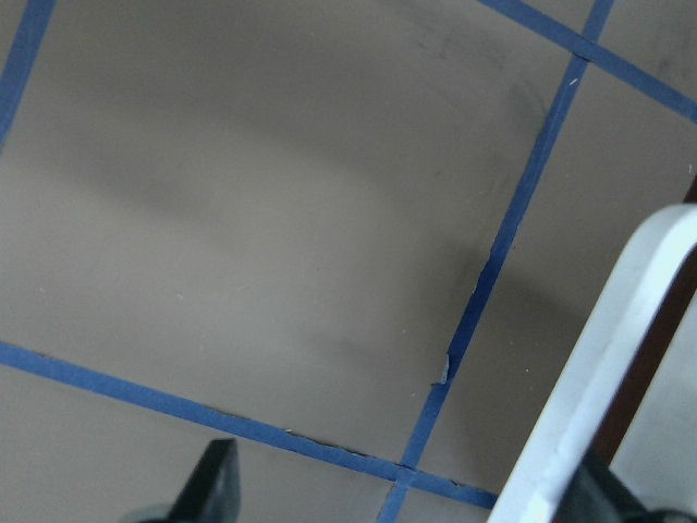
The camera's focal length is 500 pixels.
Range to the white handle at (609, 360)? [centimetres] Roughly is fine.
roughly 14 cm

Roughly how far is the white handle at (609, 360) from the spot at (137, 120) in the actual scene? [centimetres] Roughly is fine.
roughly 21 cm

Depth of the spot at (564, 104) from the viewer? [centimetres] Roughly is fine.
roughly 26 cm

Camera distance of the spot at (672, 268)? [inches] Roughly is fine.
roughly 5 in

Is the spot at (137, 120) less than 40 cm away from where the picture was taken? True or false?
true

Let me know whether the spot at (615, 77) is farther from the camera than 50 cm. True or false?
false

